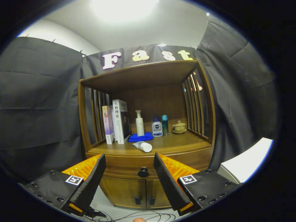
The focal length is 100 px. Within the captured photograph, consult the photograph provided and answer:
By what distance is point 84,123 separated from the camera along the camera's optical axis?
15.32 inches

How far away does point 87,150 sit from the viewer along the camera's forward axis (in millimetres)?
367

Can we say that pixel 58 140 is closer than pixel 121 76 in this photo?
No

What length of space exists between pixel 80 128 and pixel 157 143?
2.581 ft

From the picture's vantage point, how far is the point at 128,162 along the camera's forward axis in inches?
13.25

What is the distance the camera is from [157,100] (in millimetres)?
692

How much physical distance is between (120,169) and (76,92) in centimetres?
104.1

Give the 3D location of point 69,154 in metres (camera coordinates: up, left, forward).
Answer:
(-0.467, 0.708, 0.638)

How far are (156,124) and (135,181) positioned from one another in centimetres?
36.4

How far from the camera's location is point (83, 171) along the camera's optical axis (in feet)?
0.24

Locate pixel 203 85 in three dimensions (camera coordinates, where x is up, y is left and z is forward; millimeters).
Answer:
(115, -227, 351)

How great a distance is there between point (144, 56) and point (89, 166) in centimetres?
149.2

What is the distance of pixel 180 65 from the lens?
1.252ft

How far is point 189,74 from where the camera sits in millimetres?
482

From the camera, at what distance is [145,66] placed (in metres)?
0.38

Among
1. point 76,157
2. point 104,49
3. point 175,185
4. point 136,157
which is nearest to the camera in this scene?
point 175,185

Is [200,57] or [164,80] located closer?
[164,80]

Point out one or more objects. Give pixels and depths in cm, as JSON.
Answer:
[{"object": "pump bottle", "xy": [139, 123], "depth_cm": 58.9}, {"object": "dark round knob", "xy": [142, 171], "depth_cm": 30.3}, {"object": "lidded cup", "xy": [179, 127], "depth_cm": 57.1}, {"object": "white tube", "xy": [142, 146], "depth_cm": 35.9}, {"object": "brown wooden cabinet", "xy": [147, 92], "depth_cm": 70.1}, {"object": "countertop", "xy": [178, 143], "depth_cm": 42.2}]
